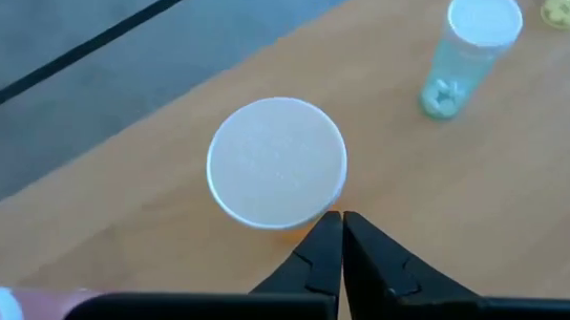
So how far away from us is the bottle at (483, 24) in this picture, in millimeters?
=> Somewhere near 126 mm.
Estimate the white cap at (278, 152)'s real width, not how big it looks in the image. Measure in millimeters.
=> Just about 46 mm.
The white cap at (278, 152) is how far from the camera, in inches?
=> That's 4.4 in.
